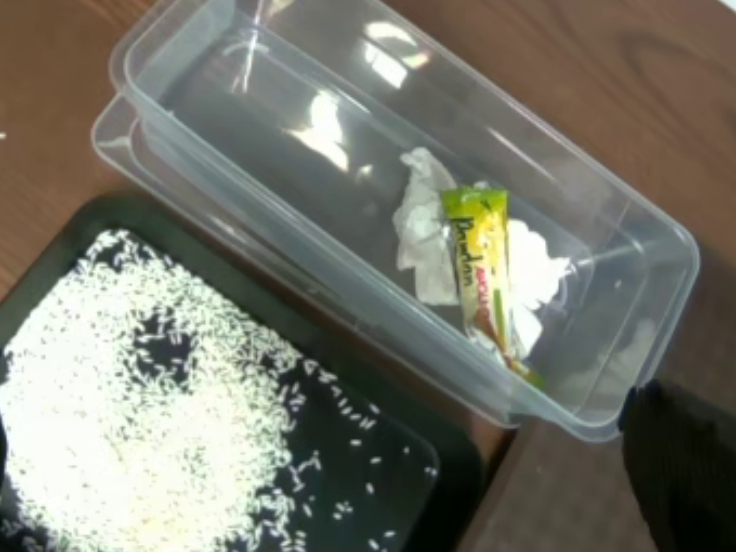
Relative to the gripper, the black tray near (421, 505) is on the right.
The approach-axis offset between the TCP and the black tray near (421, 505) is 21.1 cm.
